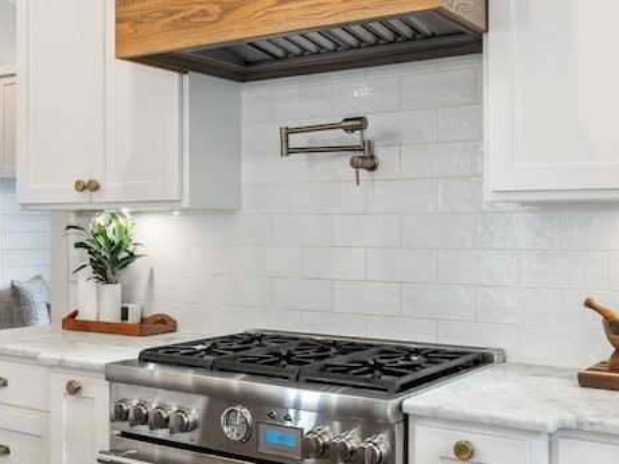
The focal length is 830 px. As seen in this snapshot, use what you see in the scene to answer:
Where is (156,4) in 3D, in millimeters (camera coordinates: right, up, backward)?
(-460, 685, -2492)

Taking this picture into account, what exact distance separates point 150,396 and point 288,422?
486 mm

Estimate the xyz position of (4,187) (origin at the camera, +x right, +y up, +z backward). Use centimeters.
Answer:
(-206, 30, -552)

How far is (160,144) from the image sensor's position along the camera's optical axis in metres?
2.75

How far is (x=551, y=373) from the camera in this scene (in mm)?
2290

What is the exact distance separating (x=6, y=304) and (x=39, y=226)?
61 cm

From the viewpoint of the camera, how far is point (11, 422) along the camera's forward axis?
271cm

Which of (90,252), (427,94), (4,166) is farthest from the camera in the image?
(4,166)

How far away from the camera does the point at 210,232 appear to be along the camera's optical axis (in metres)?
3.07

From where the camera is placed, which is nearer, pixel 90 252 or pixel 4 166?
pixel 90 252

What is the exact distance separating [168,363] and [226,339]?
1.23 ft

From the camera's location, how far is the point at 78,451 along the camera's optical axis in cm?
249

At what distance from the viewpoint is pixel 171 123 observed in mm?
2730

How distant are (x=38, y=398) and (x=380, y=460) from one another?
1.28 meters

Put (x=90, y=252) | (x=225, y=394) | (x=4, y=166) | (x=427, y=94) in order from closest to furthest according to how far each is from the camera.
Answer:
(x=225, y=394)
(x=427, y=94)
(x=90, y=252)
(x=4, y=166)

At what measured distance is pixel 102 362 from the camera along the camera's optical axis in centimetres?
242

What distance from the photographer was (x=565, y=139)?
82.0 inches

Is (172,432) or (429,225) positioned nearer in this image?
(172,432)

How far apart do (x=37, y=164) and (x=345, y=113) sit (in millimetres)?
1179

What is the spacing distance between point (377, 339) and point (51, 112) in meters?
1.44

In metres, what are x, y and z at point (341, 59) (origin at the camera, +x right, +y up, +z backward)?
(0.10, 0.56, -2.72)

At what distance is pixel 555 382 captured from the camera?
2153mm

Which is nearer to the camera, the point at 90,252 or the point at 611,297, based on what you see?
the point at 611,297
